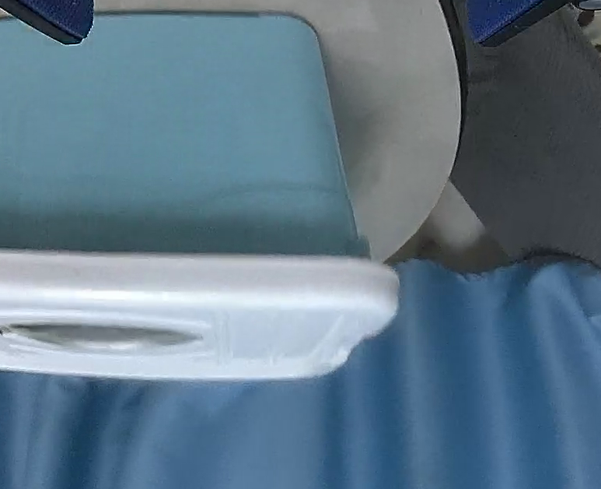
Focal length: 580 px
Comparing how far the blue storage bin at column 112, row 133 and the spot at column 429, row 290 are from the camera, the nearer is the blue storage bin at column 112, row 133.
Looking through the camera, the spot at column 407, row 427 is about 84.8 centimetres away.
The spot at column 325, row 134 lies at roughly 29.8 centimetres from the camera.
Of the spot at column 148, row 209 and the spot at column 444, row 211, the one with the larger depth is the spot at column 444, row 211.
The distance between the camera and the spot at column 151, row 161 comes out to 27.3 centimetres.
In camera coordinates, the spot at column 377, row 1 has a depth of 32.8 centimetres.
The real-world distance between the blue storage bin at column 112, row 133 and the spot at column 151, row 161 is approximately 2.7 centimetres.
